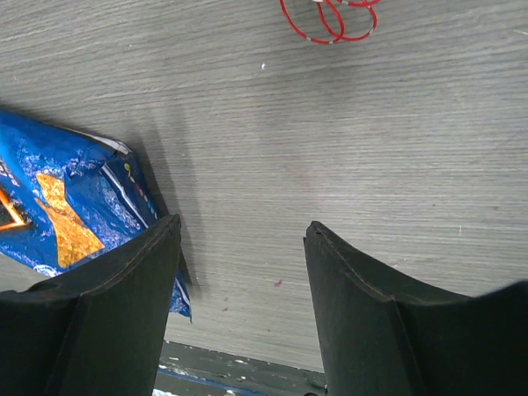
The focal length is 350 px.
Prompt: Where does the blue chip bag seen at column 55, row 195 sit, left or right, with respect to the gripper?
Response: left

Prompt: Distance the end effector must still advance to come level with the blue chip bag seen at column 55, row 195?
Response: That'd be 96 mm.

